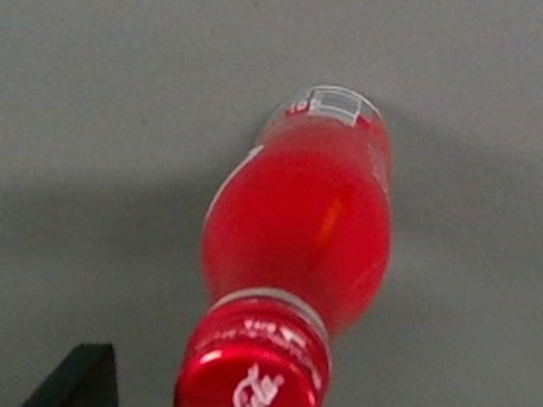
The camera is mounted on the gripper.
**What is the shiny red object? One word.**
Bottle

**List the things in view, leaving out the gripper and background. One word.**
Bottle

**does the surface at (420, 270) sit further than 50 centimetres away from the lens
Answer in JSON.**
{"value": false}

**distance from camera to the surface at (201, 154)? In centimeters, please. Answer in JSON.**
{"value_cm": 32.1}

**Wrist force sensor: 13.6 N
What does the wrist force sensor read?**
13.6 N

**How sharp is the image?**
Slightly blurry and grainy

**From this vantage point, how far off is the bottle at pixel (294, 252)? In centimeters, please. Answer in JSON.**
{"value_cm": 17.4}

